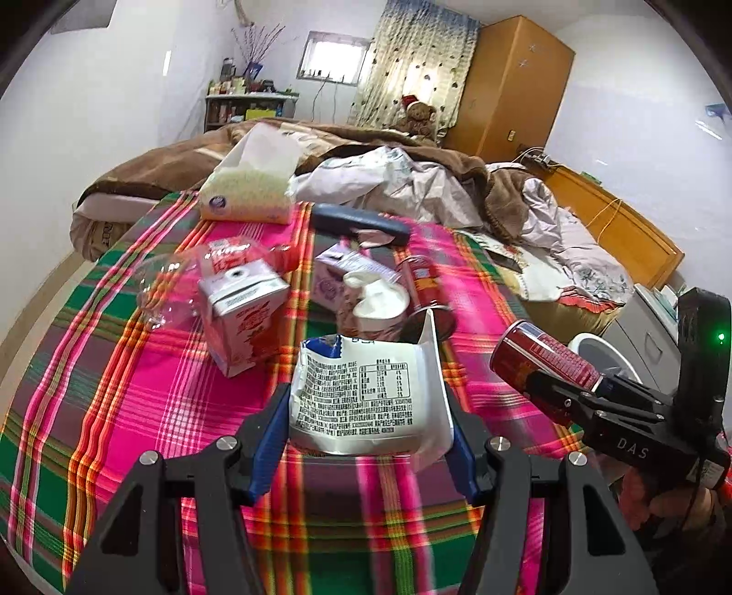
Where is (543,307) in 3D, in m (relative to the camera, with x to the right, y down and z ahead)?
(0.529, -0.025, 0.700)

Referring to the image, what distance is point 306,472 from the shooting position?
15.6cm

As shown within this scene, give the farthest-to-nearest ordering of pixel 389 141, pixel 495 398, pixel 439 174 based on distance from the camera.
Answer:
1. pixel 389 141
2. pixel 439 174
3. pixel 495 398

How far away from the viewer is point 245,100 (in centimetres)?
169.8

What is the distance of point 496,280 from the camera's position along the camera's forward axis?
15.80 inches

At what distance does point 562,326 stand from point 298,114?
2.580 m

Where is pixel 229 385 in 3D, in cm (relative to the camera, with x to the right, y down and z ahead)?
(-9.7, 5.1, 18.6)

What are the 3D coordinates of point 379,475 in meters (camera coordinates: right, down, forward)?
(0.012, 0.105, 0.165)

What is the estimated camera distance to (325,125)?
134.7cm

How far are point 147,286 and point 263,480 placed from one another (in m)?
0.181

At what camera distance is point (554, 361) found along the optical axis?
162mm

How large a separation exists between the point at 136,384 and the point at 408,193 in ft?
2.399

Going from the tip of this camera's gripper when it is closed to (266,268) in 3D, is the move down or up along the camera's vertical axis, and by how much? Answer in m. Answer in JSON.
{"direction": "up", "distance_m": 0.067}

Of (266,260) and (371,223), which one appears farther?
(371,223)

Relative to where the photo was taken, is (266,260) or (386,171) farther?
(386,171)

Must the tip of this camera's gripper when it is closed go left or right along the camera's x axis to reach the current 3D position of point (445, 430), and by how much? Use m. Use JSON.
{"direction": "right", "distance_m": 0.028}

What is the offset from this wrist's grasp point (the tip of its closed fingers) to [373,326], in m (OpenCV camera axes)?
(0.007, -0.029, 0.032)

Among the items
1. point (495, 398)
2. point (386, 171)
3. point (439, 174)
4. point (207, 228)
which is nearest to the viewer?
point (495, 398)

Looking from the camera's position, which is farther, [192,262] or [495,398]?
[495,398]

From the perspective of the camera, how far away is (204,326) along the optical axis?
0.566 feet

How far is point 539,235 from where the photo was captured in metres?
0.879

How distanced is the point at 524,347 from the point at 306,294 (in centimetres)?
20.3

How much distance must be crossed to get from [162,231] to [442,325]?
0.369 m

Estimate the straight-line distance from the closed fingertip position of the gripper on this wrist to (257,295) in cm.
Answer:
8.3

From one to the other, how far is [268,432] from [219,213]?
0.347 m

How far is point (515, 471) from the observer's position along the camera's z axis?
61 mm

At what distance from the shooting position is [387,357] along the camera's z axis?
108 millimetres
